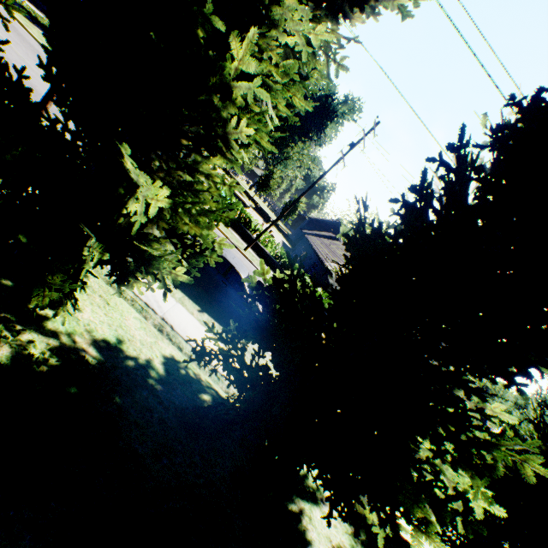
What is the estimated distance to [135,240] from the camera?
13.9 ft

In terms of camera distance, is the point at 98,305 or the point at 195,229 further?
the point at 98,305

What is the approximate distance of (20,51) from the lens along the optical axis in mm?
13039

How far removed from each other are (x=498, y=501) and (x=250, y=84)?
9.34 metres

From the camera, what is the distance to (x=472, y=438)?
3.12m

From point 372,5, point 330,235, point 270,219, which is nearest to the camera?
point 372,5

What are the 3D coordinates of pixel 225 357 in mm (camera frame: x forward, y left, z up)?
(5559, 981, -1694)

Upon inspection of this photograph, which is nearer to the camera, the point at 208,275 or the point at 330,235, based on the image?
the point at 208,275

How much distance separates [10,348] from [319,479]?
544 cm

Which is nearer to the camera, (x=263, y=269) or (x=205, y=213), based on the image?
(x=205, y=213)

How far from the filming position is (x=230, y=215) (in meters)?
3.93

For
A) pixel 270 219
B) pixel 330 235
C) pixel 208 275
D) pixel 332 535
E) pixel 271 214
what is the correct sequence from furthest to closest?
pixel 271 214 → pixel 330 235 → pixel 270 219 → pixel 208 275 → pixel 332 535

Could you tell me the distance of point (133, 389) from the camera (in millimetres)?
4617

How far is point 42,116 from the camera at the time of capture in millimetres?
3307

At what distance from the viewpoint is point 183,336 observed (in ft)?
24.0

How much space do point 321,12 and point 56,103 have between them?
420 cm

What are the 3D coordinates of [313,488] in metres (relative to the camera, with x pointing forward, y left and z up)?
(5.77, -0.84, -4.51)

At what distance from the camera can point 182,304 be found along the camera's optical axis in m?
8.37

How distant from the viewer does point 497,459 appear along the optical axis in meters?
2.89

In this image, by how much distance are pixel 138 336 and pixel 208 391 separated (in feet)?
6.36

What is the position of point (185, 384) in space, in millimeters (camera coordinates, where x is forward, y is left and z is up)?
(5734, 1855, -2303)

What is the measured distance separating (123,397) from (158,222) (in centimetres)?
280

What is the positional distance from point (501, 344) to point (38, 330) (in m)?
6.52
